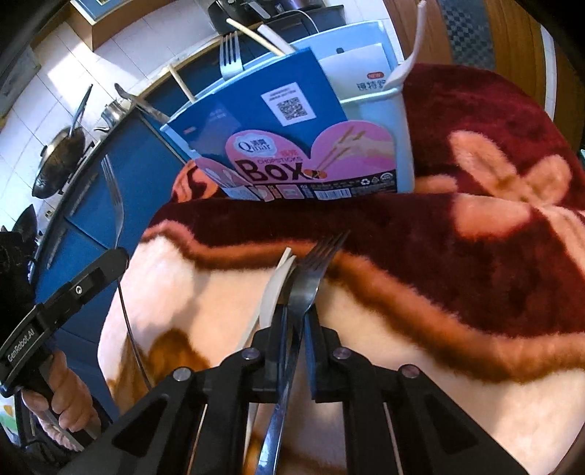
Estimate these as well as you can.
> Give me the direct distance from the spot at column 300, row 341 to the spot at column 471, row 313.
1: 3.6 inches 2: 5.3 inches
1
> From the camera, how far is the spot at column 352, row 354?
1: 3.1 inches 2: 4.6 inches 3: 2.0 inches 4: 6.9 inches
1
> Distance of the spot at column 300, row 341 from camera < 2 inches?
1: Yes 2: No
2
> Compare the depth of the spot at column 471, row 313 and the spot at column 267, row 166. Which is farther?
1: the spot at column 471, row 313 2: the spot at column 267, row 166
2
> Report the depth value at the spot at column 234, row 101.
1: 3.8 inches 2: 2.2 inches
1
